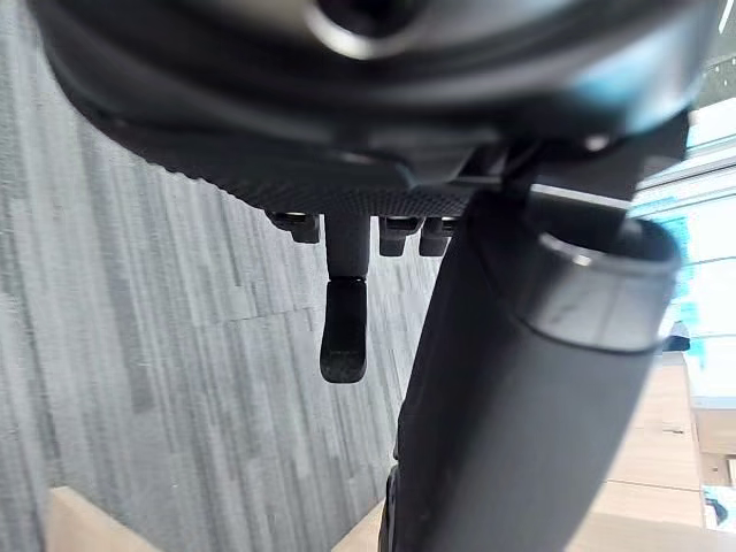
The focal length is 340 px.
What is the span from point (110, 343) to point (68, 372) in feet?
0.221

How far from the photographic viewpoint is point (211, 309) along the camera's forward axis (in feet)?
2.325

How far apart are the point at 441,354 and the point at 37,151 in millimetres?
755

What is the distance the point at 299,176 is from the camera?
53mm

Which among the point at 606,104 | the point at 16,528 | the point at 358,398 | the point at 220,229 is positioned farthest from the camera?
the point at 358,398

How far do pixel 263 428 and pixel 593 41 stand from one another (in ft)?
2.795

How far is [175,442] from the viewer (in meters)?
0.624

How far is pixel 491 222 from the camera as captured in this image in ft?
0.158

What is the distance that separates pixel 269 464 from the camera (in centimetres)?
77.1

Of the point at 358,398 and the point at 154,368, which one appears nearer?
the point at 154,368

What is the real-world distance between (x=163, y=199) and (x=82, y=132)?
152mm

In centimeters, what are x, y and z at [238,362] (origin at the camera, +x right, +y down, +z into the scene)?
(-30.9, 14.7, 74.1)

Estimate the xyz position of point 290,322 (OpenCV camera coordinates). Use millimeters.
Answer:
(-230, 70, 859)

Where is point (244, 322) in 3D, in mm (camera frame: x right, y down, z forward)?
(-306, 62, 762)

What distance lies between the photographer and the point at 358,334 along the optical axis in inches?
5.37

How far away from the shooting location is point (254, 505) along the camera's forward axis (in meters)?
0.731

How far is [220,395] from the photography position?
70.2cm

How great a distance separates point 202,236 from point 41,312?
28.7 centimetres

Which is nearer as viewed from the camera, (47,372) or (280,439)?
(47,372)

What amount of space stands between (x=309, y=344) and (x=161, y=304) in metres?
0.361

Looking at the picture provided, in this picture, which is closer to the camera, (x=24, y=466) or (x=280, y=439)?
(x=24, y=466)

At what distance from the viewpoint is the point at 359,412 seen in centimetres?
100.7

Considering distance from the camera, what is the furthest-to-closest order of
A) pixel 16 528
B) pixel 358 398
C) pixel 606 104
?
pixel 358 398 → pixel 16 528 → pixel 606 104
